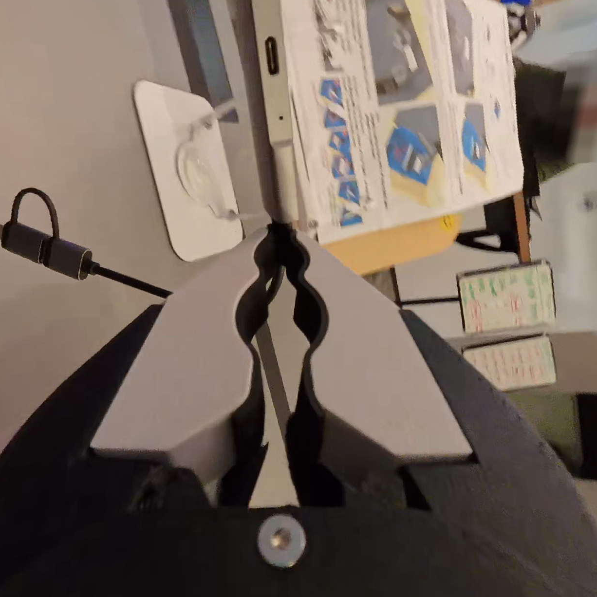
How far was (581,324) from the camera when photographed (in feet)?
14.344

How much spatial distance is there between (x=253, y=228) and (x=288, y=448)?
378 mm

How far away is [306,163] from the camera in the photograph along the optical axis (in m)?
0.429

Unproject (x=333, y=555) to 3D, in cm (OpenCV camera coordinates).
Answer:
(0.4, 3.1, 5.1)

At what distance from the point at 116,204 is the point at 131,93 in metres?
0.143

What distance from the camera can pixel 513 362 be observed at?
166.0 cm

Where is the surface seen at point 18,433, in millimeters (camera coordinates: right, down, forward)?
(-47, 22, 66)

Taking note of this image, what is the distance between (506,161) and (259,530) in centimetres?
67.4

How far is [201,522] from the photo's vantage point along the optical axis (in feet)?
0.174

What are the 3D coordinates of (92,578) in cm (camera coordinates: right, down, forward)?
(-2.4, 3.3, 4.7)

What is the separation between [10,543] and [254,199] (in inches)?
25.82

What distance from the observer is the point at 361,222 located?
0.473 m

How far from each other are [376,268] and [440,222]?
110 mm

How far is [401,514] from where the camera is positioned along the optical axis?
0.056 meters

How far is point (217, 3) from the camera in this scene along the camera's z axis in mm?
624

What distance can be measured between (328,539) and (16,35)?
451 mm

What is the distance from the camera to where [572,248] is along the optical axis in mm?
4125

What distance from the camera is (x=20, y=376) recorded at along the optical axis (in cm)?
30.8
